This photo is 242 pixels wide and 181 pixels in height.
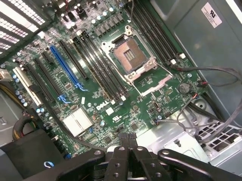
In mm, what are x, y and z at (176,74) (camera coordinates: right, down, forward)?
(110, -36, 292)

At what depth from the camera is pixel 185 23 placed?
23.6 centimetres

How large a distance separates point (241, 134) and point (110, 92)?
223mm

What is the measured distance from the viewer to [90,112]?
0.973 feet

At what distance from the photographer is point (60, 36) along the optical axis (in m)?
0.29

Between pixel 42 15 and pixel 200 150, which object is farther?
pixel 42 15

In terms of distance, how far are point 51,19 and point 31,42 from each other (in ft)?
0.20

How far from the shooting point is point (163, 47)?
28.9 centimetres

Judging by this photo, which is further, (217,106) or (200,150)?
(217,106)

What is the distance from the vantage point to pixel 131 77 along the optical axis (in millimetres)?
285

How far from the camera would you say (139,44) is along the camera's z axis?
290mm

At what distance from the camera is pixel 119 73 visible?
29.2 cm

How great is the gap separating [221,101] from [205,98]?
0.03 m

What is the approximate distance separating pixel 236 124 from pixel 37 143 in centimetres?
36.4

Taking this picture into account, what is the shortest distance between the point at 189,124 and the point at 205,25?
195 mm

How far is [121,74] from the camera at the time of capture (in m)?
0.29

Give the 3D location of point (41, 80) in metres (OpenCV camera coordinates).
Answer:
(-0.158, -0.023, 0.296)

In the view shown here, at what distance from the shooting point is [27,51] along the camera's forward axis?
29.6 centimetres

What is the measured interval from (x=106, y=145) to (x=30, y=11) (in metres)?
0.27

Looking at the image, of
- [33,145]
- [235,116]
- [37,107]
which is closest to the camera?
[235,116]

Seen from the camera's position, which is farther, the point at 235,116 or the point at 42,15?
the point at 42,15

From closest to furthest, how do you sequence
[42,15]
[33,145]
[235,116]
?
[235,116]
[33,145]
[42,15]

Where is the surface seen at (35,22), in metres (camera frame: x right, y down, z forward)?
(-0.154, -0.128, 0.268)
